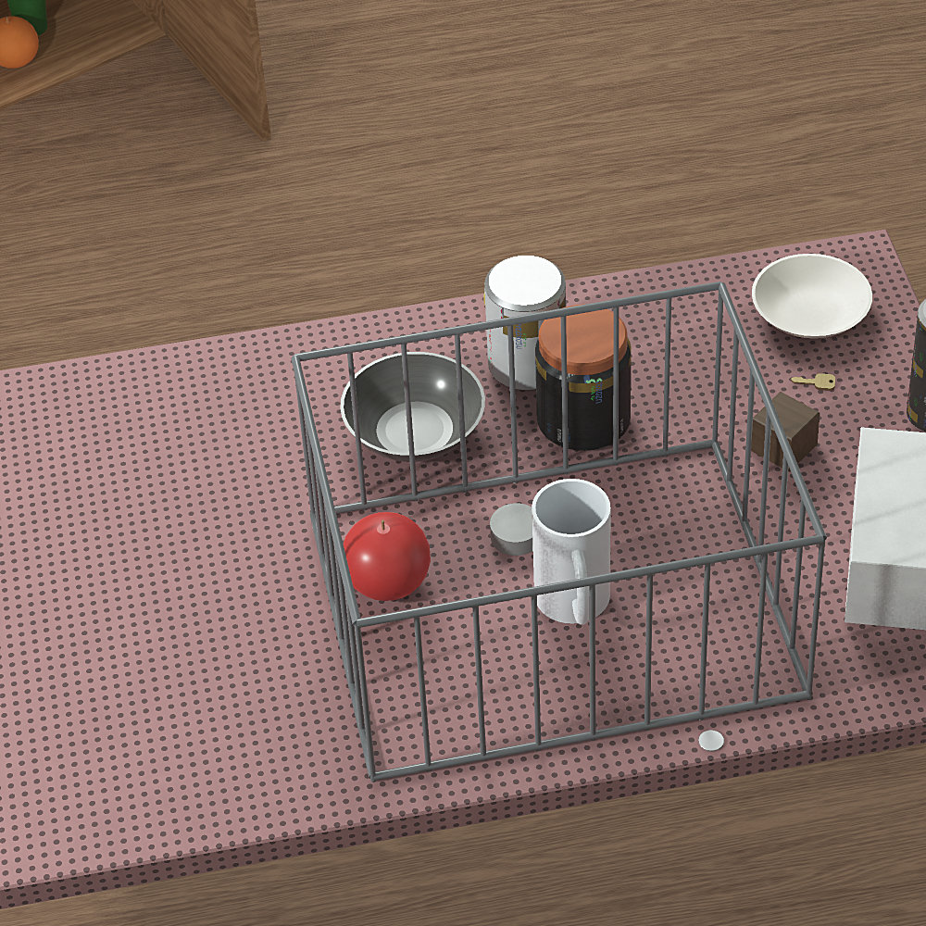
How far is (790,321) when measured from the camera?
8.439 feet

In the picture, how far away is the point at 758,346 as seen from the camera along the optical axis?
100.65 inches

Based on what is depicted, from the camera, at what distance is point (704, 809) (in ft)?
10.130

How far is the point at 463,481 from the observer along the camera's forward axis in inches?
95.79

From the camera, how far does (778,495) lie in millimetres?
2426

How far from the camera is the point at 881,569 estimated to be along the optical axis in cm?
226.6

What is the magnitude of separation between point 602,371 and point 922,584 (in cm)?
34.5

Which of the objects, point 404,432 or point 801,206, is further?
point 801,206

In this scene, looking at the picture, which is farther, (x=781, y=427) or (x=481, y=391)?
(x=481, y=391)

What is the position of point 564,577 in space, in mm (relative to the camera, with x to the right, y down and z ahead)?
(86, 97, 2291)

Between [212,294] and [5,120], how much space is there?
1.658ft

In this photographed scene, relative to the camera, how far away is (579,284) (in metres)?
2.624

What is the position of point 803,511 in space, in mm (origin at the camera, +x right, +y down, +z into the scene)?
(272, 39, 2169)

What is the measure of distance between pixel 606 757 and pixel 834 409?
45.1cm

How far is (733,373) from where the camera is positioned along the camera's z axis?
233.0 centimetres

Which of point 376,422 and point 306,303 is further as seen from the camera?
point 306,303

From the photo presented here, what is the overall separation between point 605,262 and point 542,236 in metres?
0.102
